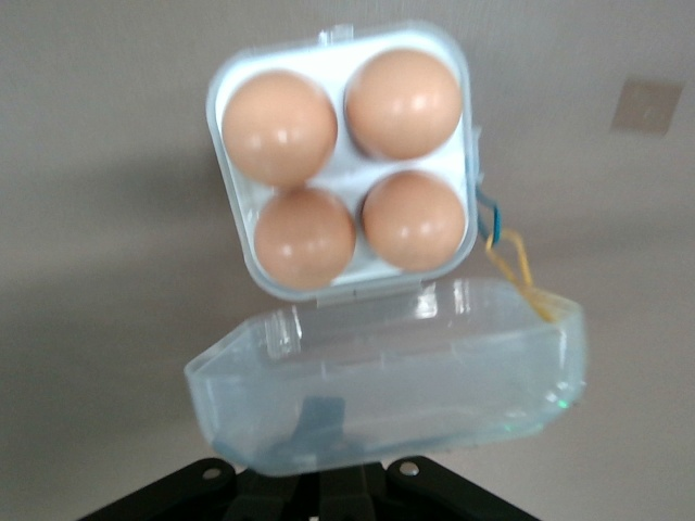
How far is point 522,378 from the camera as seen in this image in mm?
149

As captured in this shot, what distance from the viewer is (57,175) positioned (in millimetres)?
199

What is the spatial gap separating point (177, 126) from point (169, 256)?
6.6 centimetres

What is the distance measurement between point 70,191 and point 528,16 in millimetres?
229

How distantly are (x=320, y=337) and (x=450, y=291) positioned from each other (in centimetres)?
7.5

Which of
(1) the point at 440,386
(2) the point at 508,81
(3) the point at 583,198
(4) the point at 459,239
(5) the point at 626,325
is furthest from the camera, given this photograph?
(5) the point at 626,325

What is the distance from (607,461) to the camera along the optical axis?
0.955 feet

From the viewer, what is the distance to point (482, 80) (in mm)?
194

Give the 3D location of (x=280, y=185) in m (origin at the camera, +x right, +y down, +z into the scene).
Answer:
(-0.026, -0.030, 0.158)

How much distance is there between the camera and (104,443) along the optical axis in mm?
261

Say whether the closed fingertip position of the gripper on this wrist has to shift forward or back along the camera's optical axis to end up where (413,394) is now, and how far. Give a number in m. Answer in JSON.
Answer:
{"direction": "back", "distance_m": 0.025}

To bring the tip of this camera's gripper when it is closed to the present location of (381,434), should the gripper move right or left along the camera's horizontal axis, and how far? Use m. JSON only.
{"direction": "right", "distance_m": 0.020}

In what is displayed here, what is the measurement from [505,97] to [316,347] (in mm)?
159

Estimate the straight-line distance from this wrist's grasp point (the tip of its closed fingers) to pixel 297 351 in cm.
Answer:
7.4

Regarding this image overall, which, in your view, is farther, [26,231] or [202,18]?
[26,231]

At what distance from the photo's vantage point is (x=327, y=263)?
165 mm

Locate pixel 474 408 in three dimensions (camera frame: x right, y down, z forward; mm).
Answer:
(40, 47, 137)

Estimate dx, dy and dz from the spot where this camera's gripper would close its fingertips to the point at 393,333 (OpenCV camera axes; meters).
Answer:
(0.034, -0.024, 0.069)

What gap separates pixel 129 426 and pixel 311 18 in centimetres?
25.0

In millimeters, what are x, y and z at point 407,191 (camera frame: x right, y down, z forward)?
(22, -28, 162)

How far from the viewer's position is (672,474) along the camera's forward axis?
0.299 metres

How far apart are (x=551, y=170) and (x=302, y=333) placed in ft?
0.509

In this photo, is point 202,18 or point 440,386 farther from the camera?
point 202,18

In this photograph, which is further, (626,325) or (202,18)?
(626,325)

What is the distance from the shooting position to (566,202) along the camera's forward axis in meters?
0.218

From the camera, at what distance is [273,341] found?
230 millimetres

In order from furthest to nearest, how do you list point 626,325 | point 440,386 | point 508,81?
point 626,325, point 508,81, point 440,386
